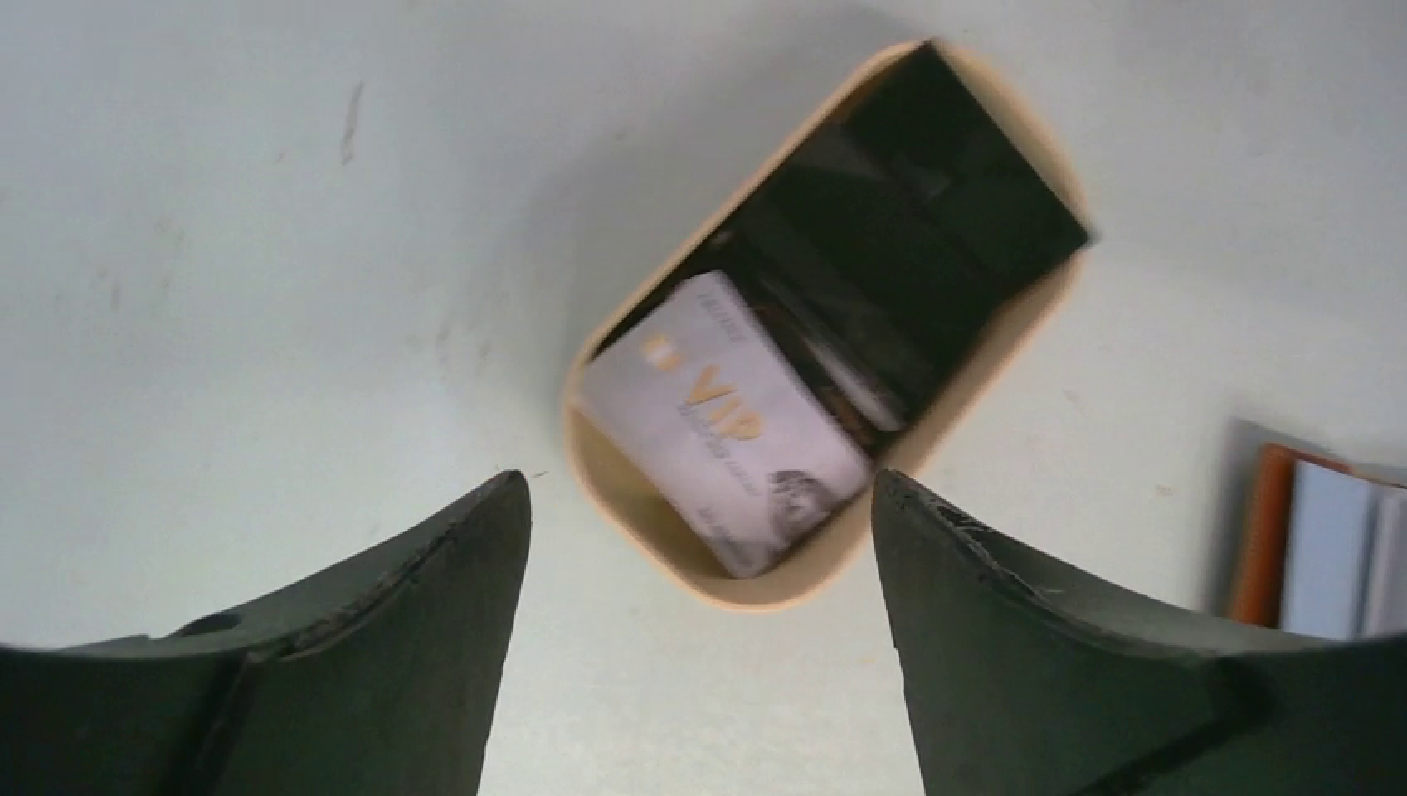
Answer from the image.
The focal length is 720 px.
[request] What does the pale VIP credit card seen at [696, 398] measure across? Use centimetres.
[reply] ~5.6 cm
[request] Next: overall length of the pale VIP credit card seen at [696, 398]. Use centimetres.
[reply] ~8.6 cm
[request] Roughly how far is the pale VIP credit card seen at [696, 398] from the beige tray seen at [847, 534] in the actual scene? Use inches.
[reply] ~2.5 in
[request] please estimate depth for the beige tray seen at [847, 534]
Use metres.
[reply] ~0.222 m
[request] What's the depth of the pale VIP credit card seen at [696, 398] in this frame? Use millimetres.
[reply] ~222 mm
